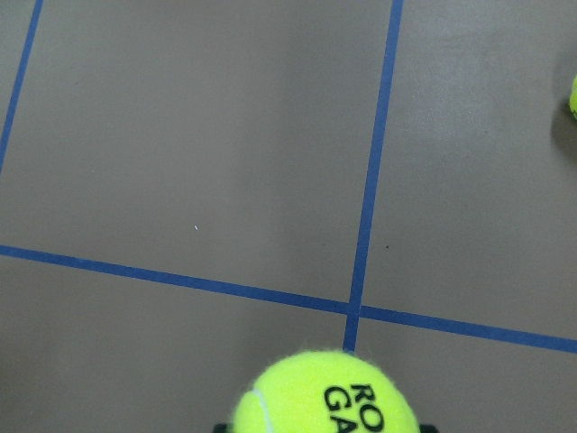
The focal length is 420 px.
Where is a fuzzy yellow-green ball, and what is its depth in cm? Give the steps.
Location: (313, 391)
Opposite edges: (248, 391), (398, 391)
Apparent size = 398 − 248 = 150 px
Real size ≈ 4.9 cm
Distance from the camera = focal length × real size ÷ apparent size = 420 × 4.9 ÷ 150 = 13.7 cm
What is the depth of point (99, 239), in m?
0.411
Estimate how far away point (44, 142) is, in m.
0.441
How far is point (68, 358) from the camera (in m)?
0.397
